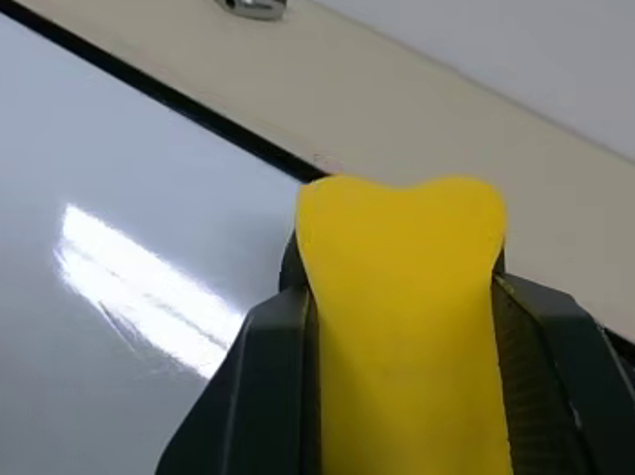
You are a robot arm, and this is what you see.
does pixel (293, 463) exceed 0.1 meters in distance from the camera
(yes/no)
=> no
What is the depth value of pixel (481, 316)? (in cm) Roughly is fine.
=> 10 centimeters
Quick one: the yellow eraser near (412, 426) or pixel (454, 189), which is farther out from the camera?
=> pixel (454, 189)
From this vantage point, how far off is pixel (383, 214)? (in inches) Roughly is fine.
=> 4 inches
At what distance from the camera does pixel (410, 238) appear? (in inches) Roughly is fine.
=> 4 inches
